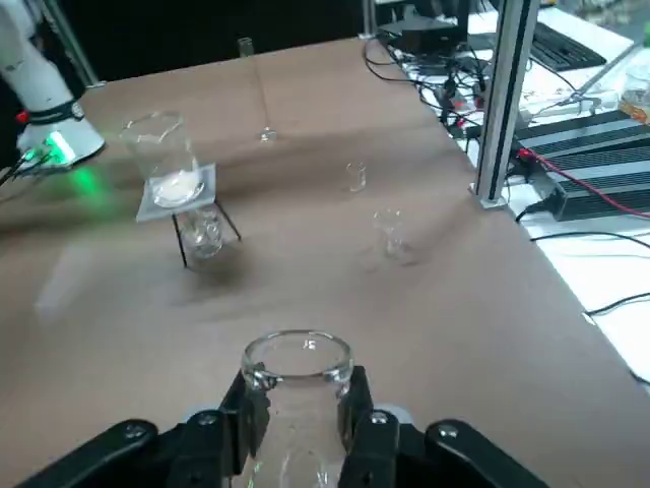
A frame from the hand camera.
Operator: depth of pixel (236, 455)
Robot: approx. 11.2 centimetres
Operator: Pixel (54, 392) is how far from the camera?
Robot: approx. 55.2 centimetres
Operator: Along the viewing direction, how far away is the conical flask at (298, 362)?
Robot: approx. 15.2 centimetres
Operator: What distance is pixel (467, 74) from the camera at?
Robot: approx. 115.4 centimetres
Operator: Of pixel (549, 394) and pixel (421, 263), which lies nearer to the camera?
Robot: pixel (549, 394)
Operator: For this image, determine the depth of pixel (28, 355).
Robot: approx. 60.6 centimetres
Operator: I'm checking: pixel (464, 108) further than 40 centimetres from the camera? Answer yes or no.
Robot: yes
